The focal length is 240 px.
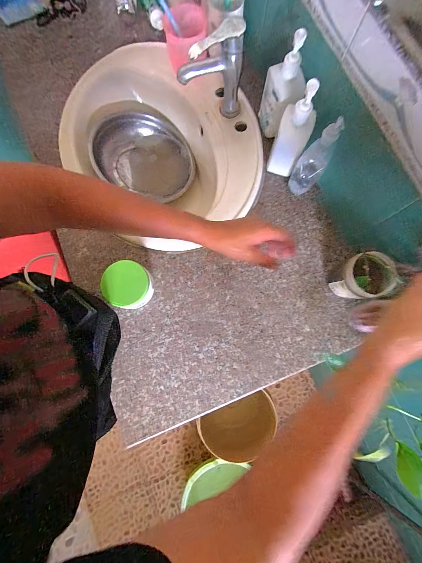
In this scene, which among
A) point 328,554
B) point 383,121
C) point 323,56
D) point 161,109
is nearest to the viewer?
point 383,121

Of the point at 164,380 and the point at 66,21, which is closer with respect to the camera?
the point at 164,380

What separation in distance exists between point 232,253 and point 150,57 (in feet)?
1.960

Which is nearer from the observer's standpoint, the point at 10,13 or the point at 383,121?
the point at 383,121

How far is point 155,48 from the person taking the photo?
0.599 metres

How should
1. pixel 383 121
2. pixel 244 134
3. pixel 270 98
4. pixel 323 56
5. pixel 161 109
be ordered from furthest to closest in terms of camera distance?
1. pixel 161 109
2. pixel 244 134
3. pixel 270 98
4. pixel 323 56
5. pixel 383 121

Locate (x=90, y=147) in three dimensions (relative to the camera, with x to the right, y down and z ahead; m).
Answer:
(-0.334, -0.370, 0.677)

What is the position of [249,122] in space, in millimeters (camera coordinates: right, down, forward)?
(91, -378, 583)

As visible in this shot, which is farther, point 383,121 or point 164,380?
point 164,380

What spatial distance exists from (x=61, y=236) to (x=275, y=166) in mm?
501

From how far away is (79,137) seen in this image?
2.163 ft

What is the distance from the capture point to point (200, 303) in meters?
0.530

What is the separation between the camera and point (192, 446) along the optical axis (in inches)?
46.97

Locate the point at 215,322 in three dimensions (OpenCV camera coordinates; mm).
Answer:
(10, 88, 520)

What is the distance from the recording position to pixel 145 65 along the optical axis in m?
0.614

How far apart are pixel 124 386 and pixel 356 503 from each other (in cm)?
119.8

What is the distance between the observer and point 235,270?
0.539 m

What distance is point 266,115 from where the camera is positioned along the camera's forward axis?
21.36 inches

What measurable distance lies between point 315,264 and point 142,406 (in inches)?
18.48

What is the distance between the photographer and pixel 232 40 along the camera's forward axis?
1.399 feet

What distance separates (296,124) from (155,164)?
41.2 cm

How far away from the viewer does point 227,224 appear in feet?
1.212

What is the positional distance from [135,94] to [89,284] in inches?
20.38
